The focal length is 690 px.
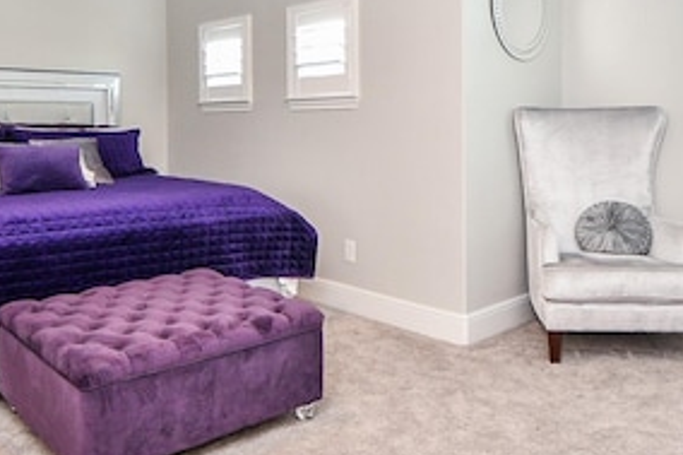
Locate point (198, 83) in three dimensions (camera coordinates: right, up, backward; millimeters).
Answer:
(-1064, 1088, -5014)

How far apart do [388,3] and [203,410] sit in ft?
7.46

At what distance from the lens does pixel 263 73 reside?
14.6ft

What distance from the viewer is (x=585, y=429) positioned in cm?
264

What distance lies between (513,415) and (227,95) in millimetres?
2945

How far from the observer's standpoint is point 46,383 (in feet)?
7.62

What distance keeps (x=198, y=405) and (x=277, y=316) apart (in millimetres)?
398

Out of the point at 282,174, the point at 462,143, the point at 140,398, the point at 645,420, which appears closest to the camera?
the point at 140,398

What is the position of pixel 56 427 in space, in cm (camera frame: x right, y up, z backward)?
(-89, -60, -229)

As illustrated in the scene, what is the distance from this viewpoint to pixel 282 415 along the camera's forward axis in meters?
2.71

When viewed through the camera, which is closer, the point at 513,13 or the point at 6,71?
the point at 513,13

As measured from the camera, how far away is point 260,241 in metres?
3.36

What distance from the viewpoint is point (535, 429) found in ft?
8.67

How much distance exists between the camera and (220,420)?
2.42 m

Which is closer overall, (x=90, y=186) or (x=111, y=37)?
(x=90, y=186)

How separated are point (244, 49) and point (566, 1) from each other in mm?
2085

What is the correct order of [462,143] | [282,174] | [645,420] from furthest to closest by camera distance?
[282,174]
[462,143]
[645,420]

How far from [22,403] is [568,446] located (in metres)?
1.90

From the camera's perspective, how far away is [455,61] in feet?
11.0

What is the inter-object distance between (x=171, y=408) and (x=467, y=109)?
1959 mm

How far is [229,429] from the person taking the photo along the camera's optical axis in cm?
245

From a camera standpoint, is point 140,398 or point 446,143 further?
point 446,143

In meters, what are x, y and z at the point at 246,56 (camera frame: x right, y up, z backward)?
(-0.64, 1.16, -4.52)
